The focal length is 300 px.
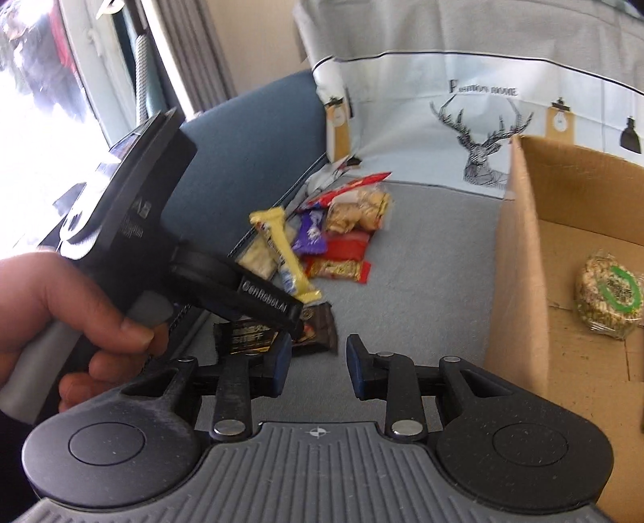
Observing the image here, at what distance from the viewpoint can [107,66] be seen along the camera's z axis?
59.5 cm

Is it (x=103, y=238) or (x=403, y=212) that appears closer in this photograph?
(x=103, y=238)

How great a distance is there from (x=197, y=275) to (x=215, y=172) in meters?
0.20

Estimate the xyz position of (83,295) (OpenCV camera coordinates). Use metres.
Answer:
(-0.108, 0.012, 0.107)

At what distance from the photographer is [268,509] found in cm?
3.6

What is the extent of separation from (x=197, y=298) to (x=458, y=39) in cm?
57.1

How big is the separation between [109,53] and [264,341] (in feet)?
3.17

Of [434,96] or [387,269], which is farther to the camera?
[434,96]

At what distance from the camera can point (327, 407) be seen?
229 millimetres

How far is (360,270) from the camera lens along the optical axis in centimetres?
31.9

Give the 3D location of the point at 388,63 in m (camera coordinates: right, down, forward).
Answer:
(0.129, -0.382, 0.450)

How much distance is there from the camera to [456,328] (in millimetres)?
254

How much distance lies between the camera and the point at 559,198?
0.26m

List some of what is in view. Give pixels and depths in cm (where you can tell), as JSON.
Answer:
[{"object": "cardboard box", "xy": [519, 262]}, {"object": "bright window", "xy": [40, 81]}, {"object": "deer-print cover", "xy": [483, 141], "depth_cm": 43.1}, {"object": "round rice cake", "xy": [608, 300]}]

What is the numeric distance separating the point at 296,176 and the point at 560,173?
0.36m

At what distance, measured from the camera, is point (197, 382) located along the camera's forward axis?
0.08 metres

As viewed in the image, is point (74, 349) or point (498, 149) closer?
point (74, 349)

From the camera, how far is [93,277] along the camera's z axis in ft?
0.37
